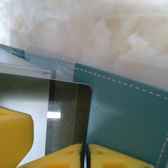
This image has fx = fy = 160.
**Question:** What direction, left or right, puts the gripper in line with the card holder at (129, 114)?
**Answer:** right

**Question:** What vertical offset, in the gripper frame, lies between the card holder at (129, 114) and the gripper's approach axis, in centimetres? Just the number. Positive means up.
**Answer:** +3.1

